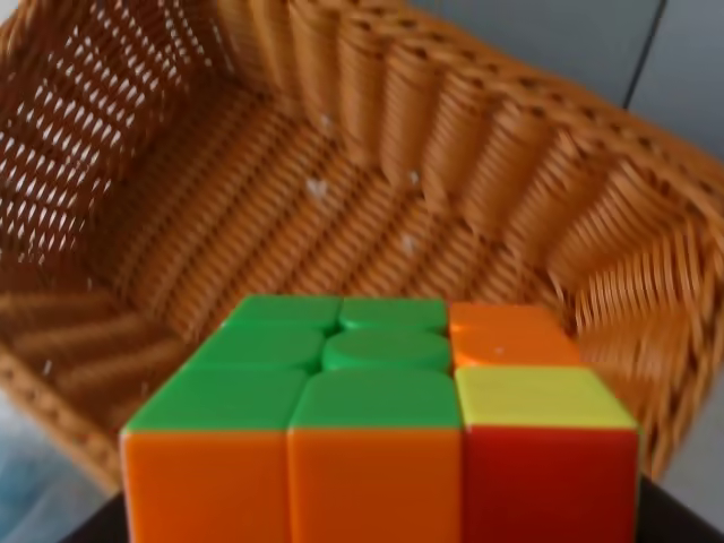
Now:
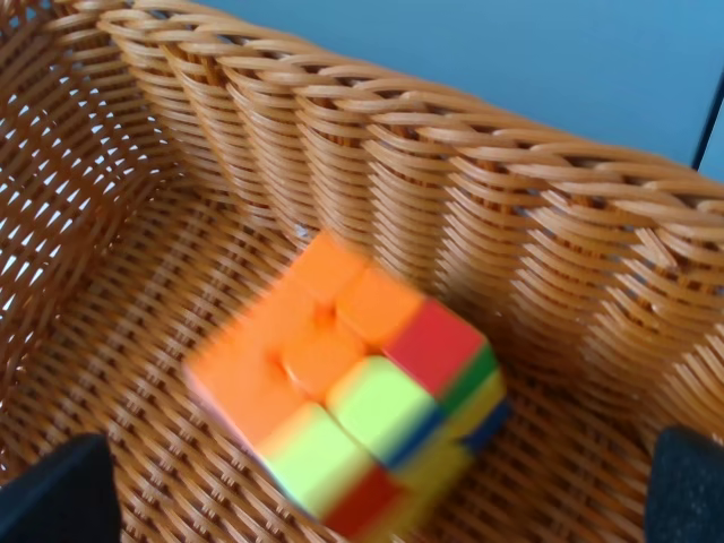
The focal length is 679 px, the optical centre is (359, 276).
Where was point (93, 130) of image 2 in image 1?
[166, 25]
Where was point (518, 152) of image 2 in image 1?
[493, 70]
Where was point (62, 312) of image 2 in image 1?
[132, 170]
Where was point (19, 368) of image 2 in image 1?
[99, 210]
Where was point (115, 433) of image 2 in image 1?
[180, 261]
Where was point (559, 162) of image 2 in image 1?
[518, 79]
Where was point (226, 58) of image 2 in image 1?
out of view
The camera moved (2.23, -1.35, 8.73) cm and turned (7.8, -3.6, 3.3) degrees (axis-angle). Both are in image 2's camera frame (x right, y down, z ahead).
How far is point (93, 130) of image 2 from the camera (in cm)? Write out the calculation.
Same point in image 1: (166, 25)
Lens distortion: small
Corrected for the turn = (166, 25) rotated by (-7.8, 3.6, -3.3) degrees = (207, 138)
Parallax in x = 207 - 93 = 114 px
Pixels from centre = 207 - 359 = -152 px
Depth = (focal length × move right - pixels from centre × move ahead) / parallax = (679 × 2.23 - (-152) × 8.73) / 114 = (1514.17 - (-1326.96)) / 114 = 2841.13 / 114 = 24.9 cm
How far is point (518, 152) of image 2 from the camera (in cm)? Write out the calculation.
Same point in image 1: (493, 70)
Lens distortion: small
Corrected for the turn = (493, 70) rotated by (-7.8, 3.6, -3.3) degrees = (524, 157)
Parallax in x = 524 - 518 = 6 px, too small to triangulate
Estimated depth ≈ 15.5 cm
